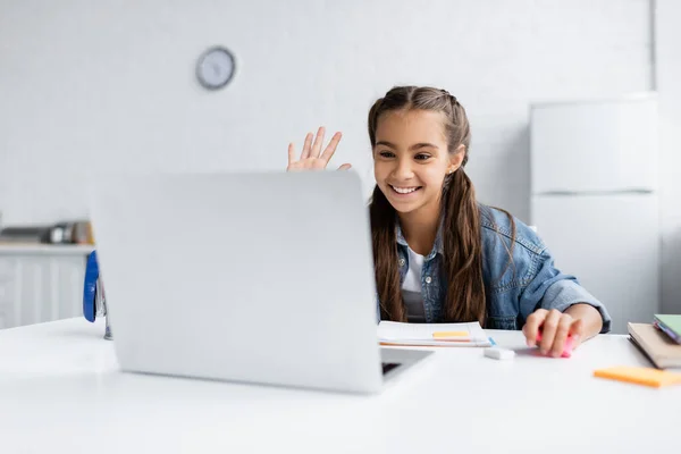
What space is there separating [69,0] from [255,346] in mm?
4401

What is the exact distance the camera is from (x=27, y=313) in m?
3.98

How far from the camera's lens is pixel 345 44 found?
12.5 ft

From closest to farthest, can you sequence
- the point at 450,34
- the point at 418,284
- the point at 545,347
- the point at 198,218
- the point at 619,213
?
the point at 198,218, the point at 545,347, the point at 418,284, the point at 619,213, the point at 450,34

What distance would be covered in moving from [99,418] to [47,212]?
4130 mm

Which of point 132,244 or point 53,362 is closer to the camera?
point 132,244

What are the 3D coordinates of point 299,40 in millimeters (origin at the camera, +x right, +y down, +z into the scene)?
(-247, -1115, 3895)

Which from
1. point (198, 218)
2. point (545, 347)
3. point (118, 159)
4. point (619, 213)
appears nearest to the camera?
point (198, 218)

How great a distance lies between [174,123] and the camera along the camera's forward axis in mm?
4172

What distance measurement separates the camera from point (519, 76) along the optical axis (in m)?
3.50

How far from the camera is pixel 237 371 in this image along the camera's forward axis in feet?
2.62

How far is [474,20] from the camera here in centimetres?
355

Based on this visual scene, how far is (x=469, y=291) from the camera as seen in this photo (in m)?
1.50

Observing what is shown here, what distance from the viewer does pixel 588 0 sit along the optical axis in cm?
339

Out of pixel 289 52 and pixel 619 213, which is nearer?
pixel 619 213

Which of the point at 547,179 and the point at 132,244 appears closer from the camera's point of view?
the point at 132,244

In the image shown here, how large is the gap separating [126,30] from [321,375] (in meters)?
4.07

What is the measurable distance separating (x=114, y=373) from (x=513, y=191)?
2.96m

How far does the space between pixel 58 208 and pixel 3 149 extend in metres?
0.63

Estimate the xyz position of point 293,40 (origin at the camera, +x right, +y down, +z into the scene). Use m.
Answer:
(-0.28, -1.12, 3.90)

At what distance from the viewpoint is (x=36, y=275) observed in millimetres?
3955

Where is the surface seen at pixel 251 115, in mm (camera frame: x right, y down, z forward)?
(-547, -687, 4008)

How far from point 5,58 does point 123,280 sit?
4446 mm
